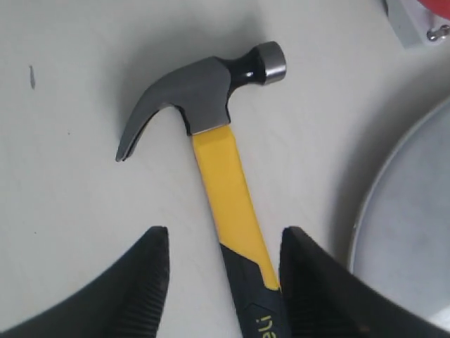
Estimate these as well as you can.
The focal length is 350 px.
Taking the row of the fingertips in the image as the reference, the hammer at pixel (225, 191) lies above it.
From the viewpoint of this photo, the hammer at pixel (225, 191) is 20 cm away.
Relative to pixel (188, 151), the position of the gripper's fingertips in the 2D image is lower.
